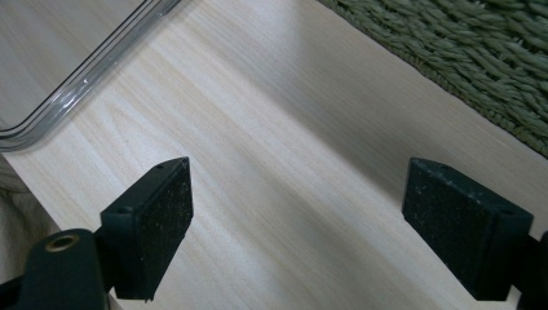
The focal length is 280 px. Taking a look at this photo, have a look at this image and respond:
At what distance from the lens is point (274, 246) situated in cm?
13.6

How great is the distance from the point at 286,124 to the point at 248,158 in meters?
0.026

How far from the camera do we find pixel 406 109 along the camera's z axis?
141 millimetres

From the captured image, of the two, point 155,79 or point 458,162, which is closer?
point 458,162

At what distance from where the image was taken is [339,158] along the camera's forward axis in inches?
5.54

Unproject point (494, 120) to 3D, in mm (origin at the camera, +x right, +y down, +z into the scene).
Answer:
(104, -16, 132)

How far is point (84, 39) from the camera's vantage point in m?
0.174

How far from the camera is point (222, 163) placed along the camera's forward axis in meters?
0.148

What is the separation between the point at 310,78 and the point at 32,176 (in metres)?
0.167

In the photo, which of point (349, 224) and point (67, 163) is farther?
point (67, 163)

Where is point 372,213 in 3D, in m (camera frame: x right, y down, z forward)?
(0.047, 0.028, 0.134)

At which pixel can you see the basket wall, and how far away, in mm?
(467, 58), 115 mm

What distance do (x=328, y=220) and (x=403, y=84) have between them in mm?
79

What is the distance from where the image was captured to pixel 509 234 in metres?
0.061

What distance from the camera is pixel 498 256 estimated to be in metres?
0.063

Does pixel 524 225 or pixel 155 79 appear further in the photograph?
pixel 155 79

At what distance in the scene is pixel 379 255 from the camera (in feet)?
0.426

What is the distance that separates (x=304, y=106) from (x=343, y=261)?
3.11 inches
